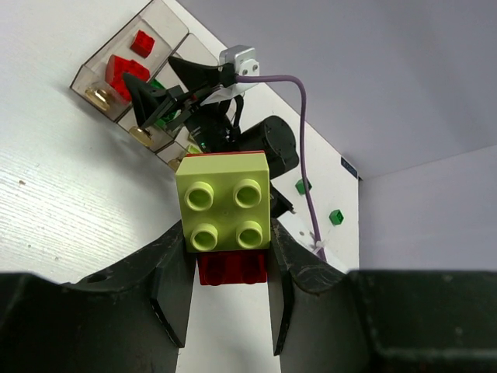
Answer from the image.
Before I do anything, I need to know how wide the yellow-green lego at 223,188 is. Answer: about 3 cm
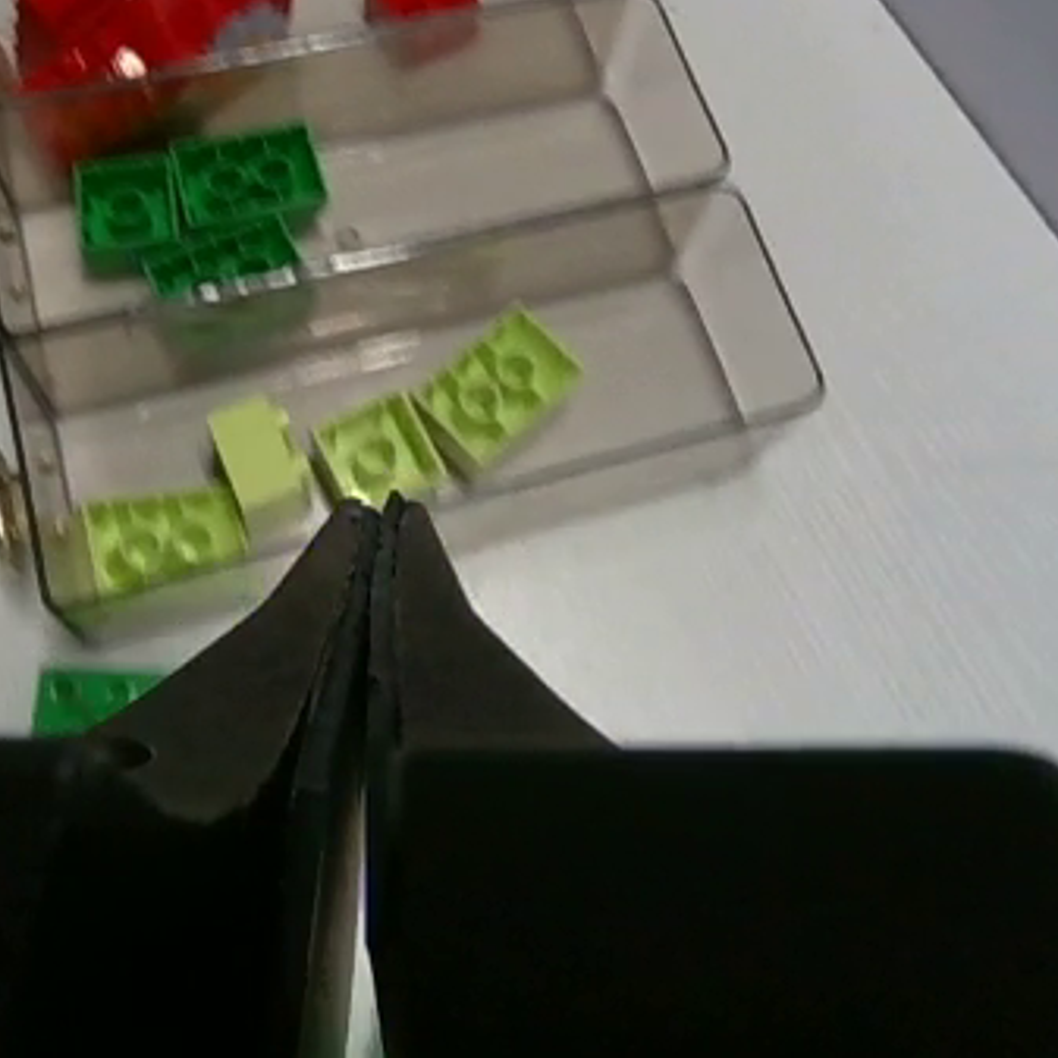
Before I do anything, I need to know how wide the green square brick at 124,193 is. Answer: about 3 cm
